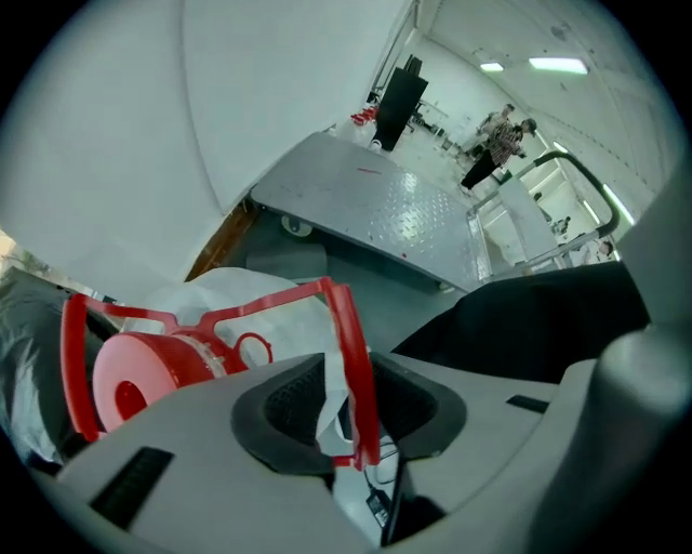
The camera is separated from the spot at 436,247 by 587 mm.
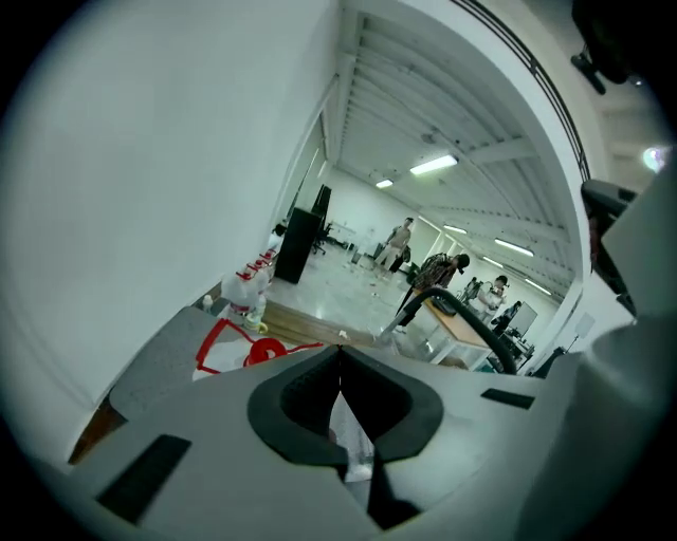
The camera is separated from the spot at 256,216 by 1280 mm.
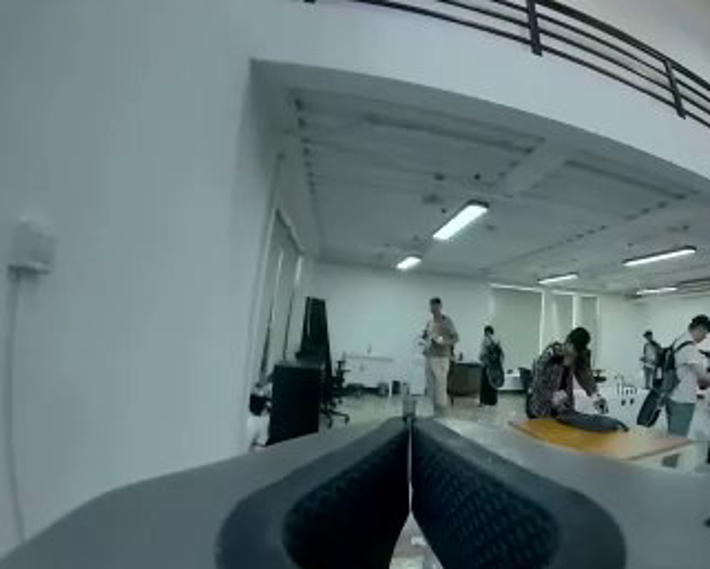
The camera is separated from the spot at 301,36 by 1407 mm.
